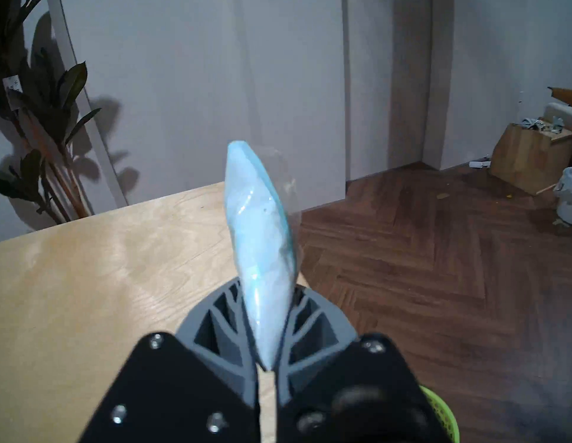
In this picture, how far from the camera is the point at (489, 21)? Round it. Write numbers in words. one hundred fifty-eight centimetres
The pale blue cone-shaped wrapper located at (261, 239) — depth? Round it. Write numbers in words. nine centimetres
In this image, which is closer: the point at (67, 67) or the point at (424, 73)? the point at (67, 67)
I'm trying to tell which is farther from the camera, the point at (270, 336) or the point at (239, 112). the point at (239, 112)
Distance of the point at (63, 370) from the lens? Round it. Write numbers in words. twenty-two centimetres
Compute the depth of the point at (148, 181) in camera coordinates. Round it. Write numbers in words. one hundred fifty-five centimetres
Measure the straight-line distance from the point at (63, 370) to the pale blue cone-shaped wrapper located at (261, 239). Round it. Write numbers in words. twenty-six centimetres
